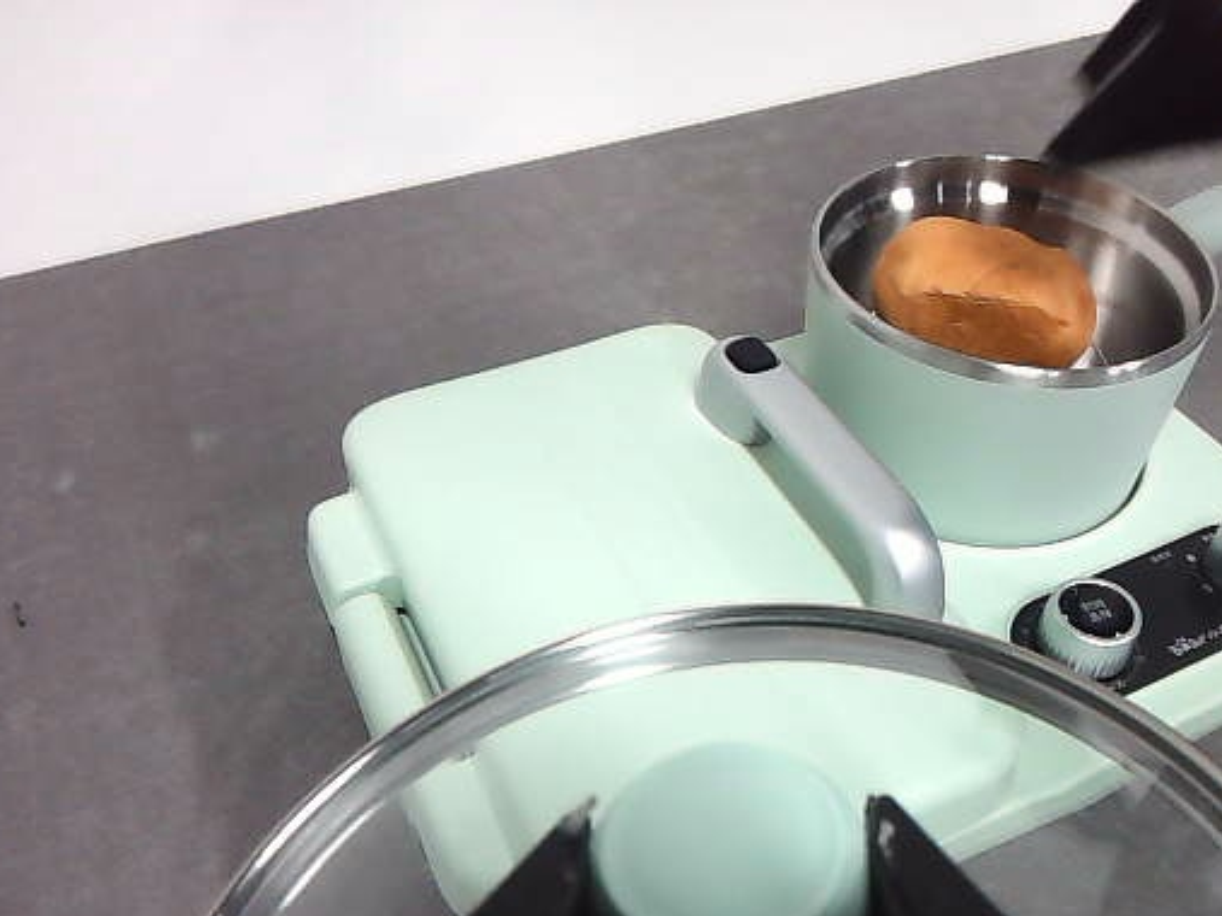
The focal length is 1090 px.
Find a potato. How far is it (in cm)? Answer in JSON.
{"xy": [996, 295], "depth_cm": 41.9}
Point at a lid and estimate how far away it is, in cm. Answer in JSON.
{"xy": [1162, 893], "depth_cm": 16.6}
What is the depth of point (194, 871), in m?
0.394
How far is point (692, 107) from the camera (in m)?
0.786
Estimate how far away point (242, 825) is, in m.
0.407
